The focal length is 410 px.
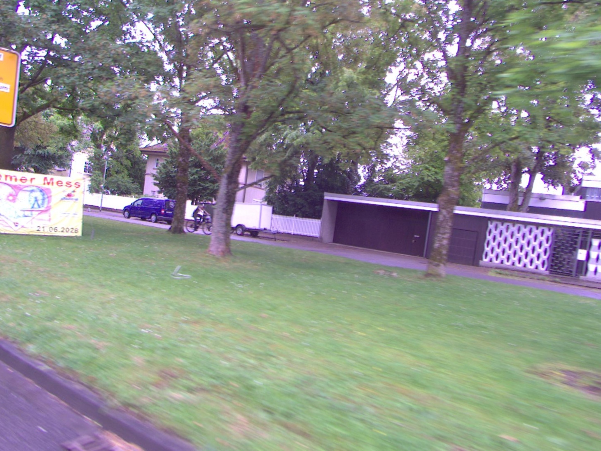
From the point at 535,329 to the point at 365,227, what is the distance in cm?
2278

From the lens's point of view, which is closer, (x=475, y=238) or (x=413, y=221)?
(x=475, y=238)

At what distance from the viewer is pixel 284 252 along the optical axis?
15155mm

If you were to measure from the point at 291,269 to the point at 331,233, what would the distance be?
748 inches

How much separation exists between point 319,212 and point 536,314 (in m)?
23.6

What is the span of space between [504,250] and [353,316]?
75.7 feet

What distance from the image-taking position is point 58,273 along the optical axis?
23.8 feet

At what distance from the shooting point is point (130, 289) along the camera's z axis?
6636 mm

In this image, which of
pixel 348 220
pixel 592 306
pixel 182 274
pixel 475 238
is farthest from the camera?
pixel 348 220

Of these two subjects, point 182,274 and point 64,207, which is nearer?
point 182,274

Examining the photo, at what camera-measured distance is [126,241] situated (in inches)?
513

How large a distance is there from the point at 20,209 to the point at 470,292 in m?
12.9

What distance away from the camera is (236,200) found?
1208 cm

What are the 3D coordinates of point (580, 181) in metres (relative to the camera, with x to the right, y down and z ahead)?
(19.48, -2.94, 28.19)

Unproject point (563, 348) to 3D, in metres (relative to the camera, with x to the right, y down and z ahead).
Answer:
(3.66, 1.65, 5.54)

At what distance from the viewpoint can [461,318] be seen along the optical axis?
681cm

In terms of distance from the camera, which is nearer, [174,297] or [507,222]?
[174,297]

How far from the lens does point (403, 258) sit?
22806 mm

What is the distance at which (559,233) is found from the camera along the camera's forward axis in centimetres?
2485

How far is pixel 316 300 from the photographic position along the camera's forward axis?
7201mm

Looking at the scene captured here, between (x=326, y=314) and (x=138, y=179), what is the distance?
51.2m

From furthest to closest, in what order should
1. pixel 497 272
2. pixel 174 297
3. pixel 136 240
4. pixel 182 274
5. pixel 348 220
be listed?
pixel 348 220
pixel 497 272
pixel 136 240
pixel 182 274
pixel 174 297

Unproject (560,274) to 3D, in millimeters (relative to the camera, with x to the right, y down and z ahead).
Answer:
(15189, 2761, 23382)
